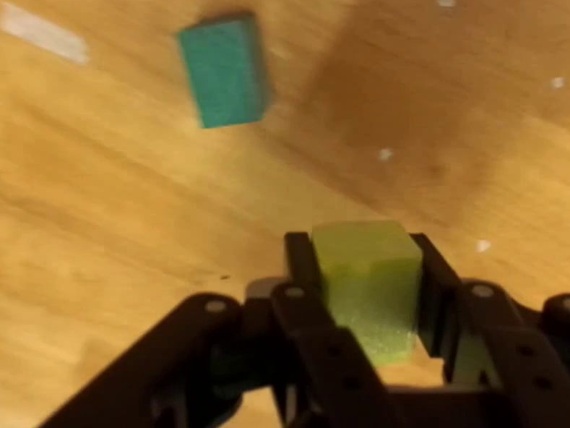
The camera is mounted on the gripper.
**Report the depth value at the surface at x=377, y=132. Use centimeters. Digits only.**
26.4

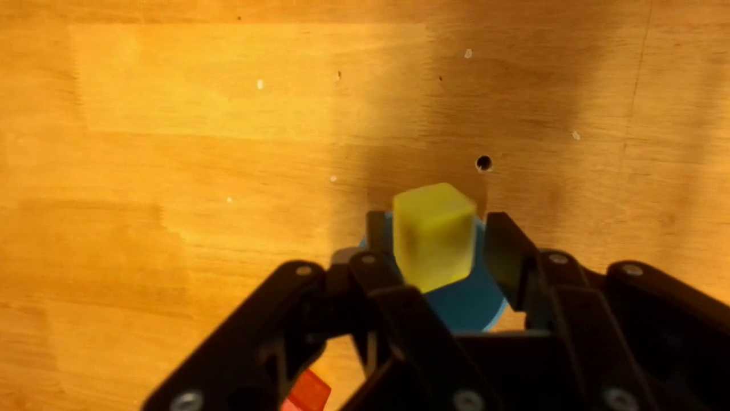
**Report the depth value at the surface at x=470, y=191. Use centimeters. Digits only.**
26.8

